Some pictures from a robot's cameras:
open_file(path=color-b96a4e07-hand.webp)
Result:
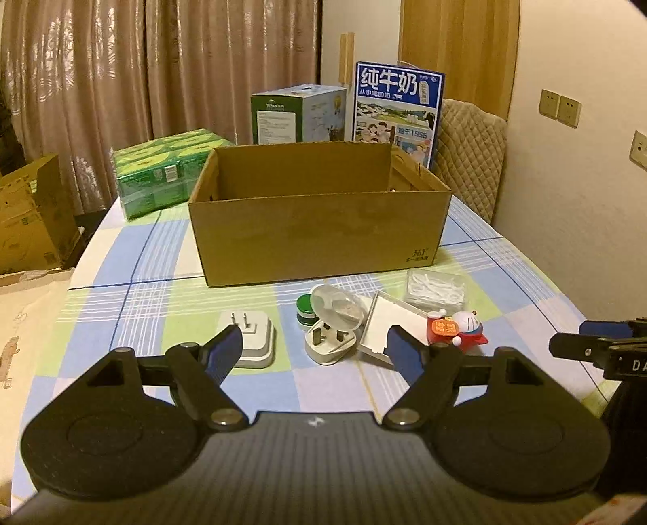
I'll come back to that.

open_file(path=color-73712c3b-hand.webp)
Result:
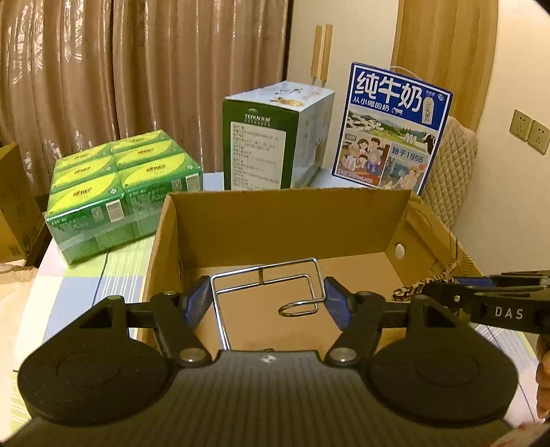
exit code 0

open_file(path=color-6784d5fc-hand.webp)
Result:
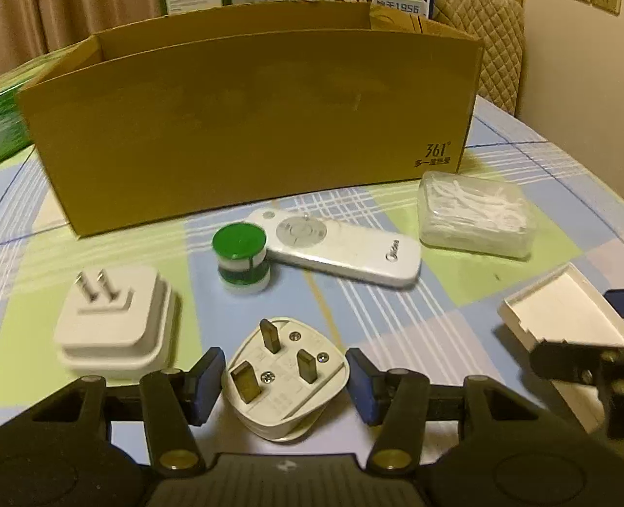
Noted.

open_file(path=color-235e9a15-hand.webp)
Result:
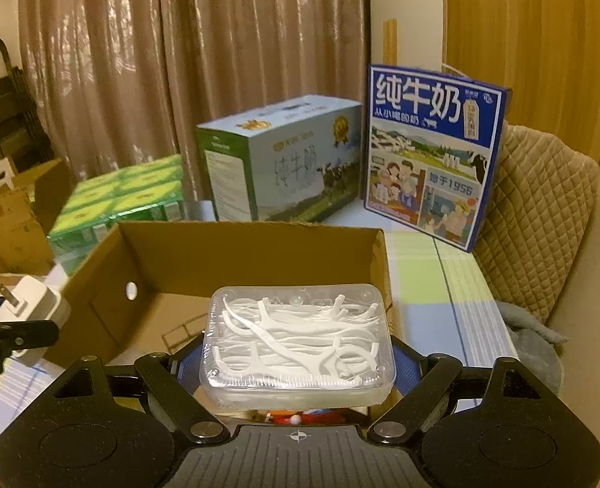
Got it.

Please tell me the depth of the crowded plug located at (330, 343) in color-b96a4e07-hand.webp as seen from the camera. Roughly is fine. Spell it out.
three hundred four millimetres
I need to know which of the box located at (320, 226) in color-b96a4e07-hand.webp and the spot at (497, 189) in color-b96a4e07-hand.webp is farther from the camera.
the spot at (497, 189) in color-b96a4e07-hand.webp
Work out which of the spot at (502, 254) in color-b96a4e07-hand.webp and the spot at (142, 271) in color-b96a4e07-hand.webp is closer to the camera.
the spot at (142, 271) in color-b96a4e07-hand.webp
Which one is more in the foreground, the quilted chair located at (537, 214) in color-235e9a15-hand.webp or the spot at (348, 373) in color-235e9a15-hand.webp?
the spot at (348, 373) in color-235e9a15-hand.webp
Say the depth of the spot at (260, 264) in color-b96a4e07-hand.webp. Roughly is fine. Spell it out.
three hundred eighty-three millimetres
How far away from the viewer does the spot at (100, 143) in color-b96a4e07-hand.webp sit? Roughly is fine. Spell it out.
one thousand two hundred fifty-four millimetres
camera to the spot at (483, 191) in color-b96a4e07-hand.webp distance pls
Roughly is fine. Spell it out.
nine hundred thirty-two millimetres
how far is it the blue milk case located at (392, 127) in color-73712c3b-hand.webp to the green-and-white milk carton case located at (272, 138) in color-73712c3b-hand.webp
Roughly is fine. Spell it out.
two hundred ninety-five millimetres
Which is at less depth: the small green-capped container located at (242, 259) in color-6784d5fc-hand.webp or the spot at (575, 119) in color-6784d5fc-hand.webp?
the small green-capped container located at (242, 259) in color-6784d5fc-hand.webp
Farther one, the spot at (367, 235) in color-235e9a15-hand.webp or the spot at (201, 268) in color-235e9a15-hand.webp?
the spot at (201, 268) in color-235e9a15-hand.webp
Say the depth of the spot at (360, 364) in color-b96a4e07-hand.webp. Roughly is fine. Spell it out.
three hundred five millimetres
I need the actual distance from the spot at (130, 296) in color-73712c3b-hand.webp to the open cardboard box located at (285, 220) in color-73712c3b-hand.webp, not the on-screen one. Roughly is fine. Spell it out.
two hundred thirty-six millimetres
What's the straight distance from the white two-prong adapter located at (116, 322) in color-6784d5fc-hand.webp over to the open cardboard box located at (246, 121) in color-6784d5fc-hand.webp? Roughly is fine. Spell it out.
one hundred forty-seven millimetres
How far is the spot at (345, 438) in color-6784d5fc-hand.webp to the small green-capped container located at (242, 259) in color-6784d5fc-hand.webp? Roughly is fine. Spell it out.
one hundred four millimetres
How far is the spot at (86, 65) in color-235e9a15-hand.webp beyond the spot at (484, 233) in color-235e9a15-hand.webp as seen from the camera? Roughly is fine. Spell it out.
five hundred fifty-five millimetres
